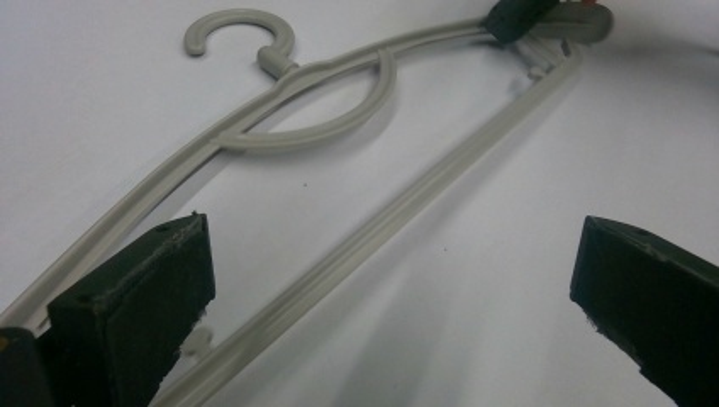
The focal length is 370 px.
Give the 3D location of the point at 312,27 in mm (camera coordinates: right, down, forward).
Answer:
(-31, -120, 251)

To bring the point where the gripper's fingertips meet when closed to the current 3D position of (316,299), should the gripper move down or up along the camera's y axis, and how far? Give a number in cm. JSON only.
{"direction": "down", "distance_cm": 3.2}

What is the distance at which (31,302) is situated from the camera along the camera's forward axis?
0.12m

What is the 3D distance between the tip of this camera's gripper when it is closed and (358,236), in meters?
0.06

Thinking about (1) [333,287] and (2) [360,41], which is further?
(2) [360,41]

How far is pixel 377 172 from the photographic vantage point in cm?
18.7

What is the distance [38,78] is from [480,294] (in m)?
0.25

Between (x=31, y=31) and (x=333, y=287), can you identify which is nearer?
(x=333, y=287)

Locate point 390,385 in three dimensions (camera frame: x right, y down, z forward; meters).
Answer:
(0.012, 0.067, 0.133)

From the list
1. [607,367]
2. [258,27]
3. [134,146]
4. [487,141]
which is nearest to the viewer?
[607,367]

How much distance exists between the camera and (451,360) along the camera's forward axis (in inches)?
5.53

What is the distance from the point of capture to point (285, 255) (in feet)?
0.52

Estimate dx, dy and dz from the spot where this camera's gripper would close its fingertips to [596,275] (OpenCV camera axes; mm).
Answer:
(42, 9, -32)

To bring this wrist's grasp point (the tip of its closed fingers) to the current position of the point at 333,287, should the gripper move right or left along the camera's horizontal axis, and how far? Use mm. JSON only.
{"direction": "left", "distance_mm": 21}

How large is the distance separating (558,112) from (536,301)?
0.13 meters

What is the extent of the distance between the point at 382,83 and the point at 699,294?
7.50 inches

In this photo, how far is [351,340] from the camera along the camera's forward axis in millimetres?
141

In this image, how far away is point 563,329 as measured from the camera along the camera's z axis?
0.500ft

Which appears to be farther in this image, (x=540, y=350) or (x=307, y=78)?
(x=307, y=78)

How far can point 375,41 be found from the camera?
0.819ft

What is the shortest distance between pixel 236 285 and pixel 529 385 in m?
0.12

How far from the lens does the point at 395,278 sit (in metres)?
0.16

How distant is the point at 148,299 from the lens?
63 mm

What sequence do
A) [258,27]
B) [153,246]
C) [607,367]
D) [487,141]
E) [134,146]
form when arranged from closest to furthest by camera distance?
1. [153,246]
2. [607,367]
3. [134,146]
4. [487,141]
5. [258,27]

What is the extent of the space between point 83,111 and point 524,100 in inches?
9.92

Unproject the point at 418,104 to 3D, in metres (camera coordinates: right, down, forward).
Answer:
(0.036, -0.059, 0.219)

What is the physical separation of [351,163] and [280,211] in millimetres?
45
